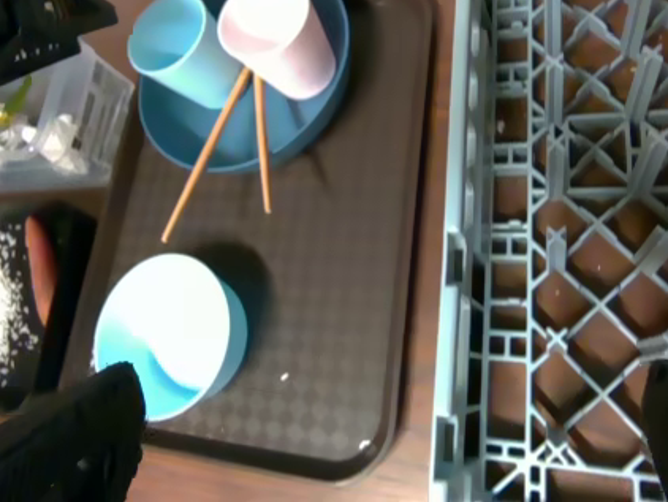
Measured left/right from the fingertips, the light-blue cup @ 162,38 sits 190 mm to the left.
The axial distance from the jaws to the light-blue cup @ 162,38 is 386 mm.
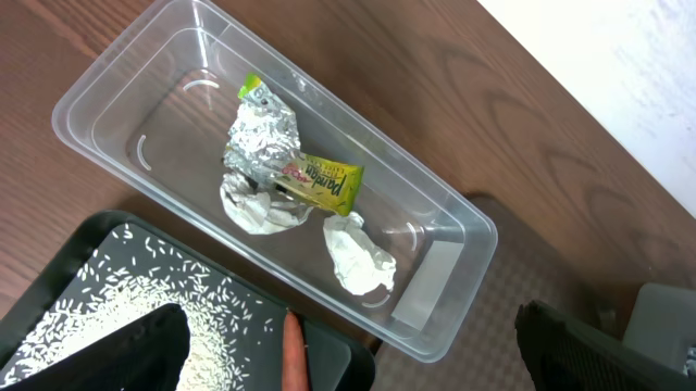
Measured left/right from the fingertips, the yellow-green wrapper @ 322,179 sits 25 mm to the left.
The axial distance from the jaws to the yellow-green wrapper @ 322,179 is 225 mm.
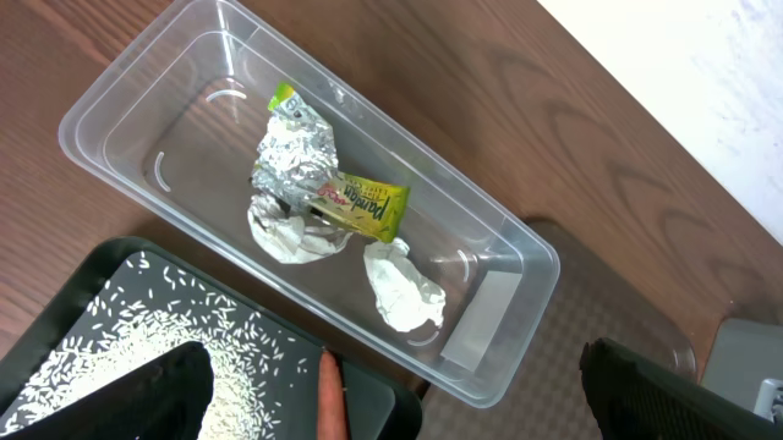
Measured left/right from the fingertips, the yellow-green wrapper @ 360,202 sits 27 mm to the left.
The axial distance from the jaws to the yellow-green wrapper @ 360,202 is 225 mm.
